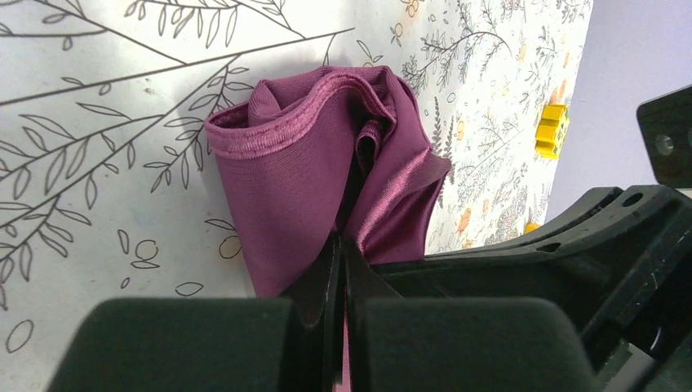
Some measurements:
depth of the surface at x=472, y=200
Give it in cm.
28.4
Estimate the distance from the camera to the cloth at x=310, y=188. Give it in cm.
11.0
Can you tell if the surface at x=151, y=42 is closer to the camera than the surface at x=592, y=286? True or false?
true
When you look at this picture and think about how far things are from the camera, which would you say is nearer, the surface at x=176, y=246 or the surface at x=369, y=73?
surface at x=176, y=246
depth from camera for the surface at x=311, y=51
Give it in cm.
12.1
